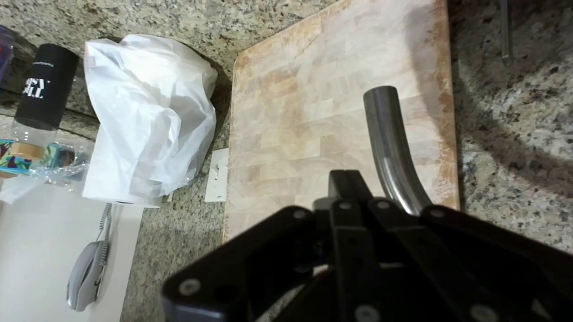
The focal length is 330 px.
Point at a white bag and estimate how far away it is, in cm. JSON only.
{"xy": [150, 78], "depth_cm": 58.3}
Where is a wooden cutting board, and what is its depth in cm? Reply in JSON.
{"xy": [370, 44], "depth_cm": 40.4}
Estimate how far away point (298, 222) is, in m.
0.115
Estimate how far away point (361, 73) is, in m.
0.407
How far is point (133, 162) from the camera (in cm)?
57.9
